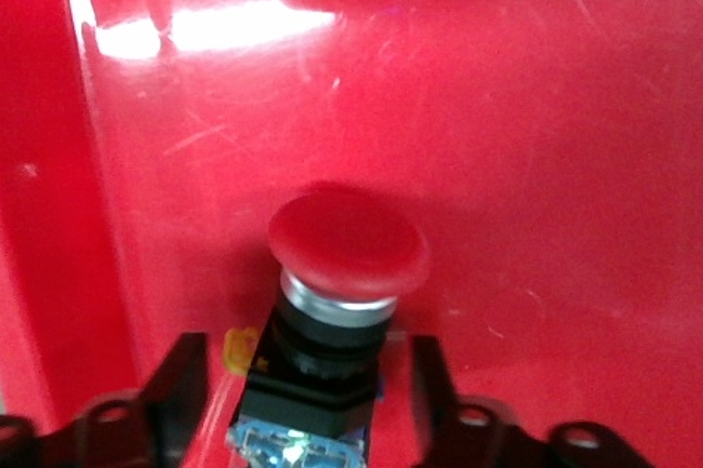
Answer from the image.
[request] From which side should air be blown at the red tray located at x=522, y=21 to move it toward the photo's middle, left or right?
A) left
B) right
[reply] B
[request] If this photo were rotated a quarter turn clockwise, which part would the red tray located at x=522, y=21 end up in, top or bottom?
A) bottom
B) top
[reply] A
